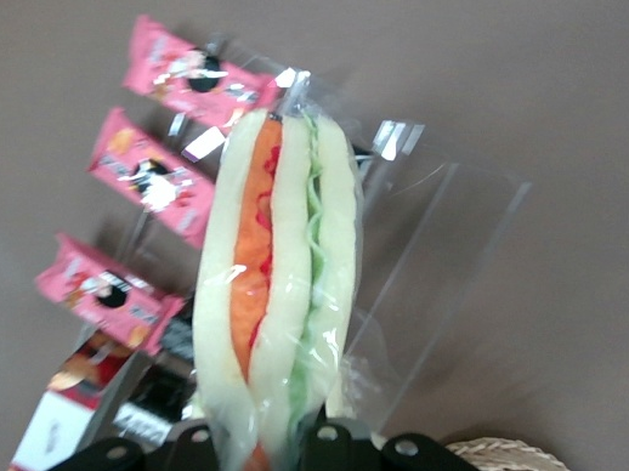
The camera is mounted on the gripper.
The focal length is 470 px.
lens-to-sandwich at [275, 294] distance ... 13.1 centimetres.
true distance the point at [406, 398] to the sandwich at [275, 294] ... 38.3 centimetres.
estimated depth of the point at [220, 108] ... 35.3 centimetres.
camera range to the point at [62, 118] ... 42.6 centimetres.
